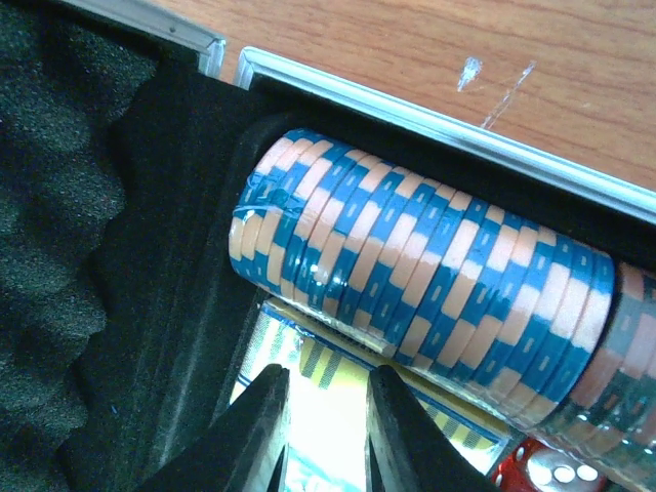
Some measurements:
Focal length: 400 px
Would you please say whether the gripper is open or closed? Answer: Open
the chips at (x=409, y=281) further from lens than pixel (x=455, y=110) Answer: no
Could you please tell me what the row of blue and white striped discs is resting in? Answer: A black-lined case
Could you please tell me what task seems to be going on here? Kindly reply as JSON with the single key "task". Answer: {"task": "reaching into a black-lined case to pick up or put down an item"}
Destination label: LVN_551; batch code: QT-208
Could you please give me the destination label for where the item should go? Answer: LVN_551
